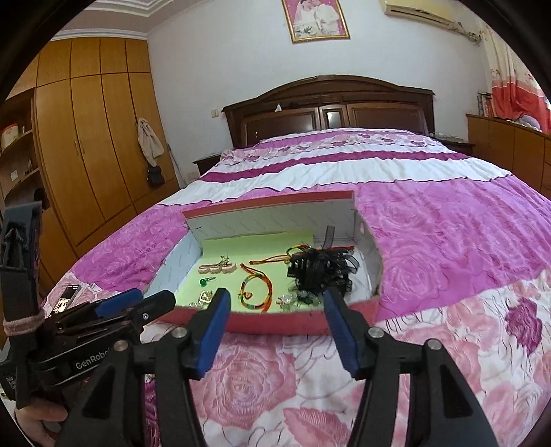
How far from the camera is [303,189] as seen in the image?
545mm

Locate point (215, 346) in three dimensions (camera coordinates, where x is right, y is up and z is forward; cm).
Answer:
(-2.7, -4.8, 8.4)

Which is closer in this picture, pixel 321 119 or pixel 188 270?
pixel 188 270

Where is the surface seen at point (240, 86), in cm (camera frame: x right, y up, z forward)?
(-35.3, 149.7, 166.2)

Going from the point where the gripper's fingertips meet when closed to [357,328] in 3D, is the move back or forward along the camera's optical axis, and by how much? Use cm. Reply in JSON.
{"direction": "back", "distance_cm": 5.0}

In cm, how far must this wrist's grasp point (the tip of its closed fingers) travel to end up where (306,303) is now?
11.0

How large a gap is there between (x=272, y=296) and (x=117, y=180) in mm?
2081

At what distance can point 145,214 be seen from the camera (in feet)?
2.11

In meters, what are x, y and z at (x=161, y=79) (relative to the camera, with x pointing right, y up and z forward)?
(-1.354, 1.878, 1.680)

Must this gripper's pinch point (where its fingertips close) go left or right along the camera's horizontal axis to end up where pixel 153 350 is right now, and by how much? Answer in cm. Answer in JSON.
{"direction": "left", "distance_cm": 5.1}

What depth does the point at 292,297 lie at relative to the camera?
241 millimetres

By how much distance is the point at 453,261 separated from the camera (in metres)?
0.21

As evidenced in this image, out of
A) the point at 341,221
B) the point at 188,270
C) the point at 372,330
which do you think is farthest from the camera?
the point at 188,270

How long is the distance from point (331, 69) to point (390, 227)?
1.90 m

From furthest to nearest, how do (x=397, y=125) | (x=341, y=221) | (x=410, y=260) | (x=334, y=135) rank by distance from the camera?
(x=397, y=125)
(x=334, y=135)
(x=341, y=221)
(x=410, y=260)

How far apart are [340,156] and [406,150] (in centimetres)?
39.1

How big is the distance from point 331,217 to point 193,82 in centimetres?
236.8

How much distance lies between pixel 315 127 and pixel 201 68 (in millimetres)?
1390

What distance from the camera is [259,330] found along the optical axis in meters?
0.20

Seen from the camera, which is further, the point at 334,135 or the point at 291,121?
the point at 291,121

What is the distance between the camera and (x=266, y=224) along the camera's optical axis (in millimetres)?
321

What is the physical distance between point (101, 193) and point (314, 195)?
6.524 feet

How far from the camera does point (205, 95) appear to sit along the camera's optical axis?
175.5cm

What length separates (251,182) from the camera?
2.512 feet

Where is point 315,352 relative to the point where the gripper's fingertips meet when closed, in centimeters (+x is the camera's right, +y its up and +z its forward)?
(3.5, -7.0, 4.6)

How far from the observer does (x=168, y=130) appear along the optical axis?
203.8 cm

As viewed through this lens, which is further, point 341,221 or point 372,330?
point 341,221
